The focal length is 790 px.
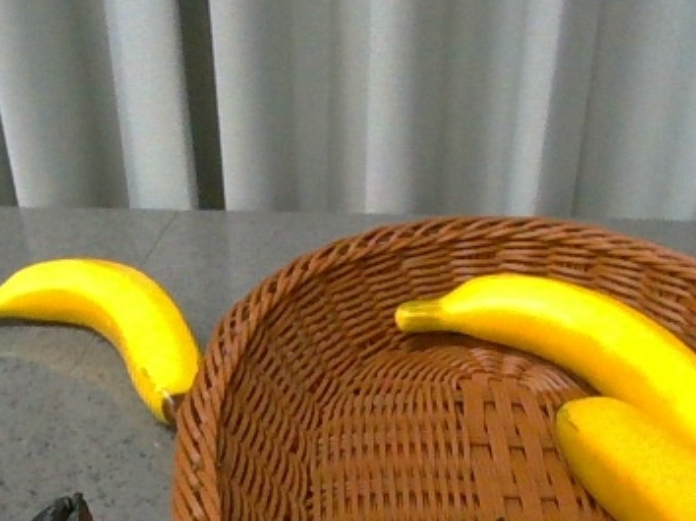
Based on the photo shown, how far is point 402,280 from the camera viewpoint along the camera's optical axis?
0.421m

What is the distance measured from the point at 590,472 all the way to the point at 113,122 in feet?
1.651

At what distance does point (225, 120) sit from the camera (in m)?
0.621

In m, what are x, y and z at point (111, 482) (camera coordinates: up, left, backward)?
(-0.098, 0.104, -0.333)

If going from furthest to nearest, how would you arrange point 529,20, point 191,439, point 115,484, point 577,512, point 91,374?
point 529,20 > point 91,374 > point 115,484 > point 577,512 > point 191,439

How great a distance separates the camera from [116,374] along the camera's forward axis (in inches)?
16.24

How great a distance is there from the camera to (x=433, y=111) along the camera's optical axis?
637 millimetres

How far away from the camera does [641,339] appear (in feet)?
1.174

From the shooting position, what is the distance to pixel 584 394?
1.254 feet

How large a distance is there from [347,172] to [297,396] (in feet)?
1.094

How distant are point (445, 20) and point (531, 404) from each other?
34.1 cm

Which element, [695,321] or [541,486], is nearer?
[541,486]

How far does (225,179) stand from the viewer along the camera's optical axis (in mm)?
645

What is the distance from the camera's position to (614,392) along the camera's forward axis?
0.354 m

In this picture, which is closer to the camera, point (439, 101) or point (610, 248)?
point (610, 248)

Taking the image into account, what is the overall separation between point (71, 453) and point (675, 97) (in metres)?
0.518

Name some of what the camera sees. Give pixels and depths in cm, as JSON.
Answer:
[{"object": "banana basket", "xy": [244, 504], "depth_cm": 26.5}]

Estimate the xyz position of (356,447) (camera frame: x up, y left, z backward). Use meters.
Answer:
(-0.083, -0.004, -0.344)
